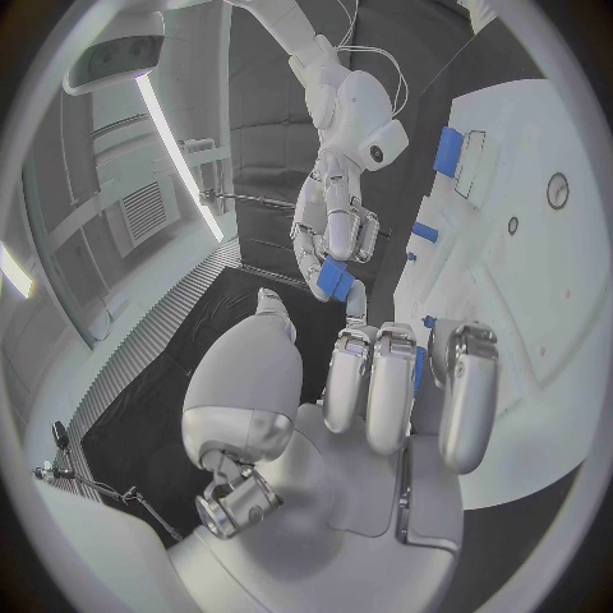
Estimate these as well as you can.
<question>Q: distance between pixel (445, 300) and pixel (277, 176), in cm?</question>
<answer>114.7 centimeters</answer>
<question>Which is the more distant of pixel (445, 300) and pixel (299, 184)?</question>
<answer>Pixel (299, 184)</answer>
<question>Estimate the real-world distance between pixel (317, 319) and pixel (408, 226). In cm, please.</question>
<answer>74.1 centimeters</answer>
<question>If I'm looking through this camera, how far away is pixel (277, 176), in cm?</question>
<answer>101.4 centimeters</answer>
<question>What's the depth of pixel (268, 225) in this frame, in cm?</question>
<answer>126.1 centimeters</answer>
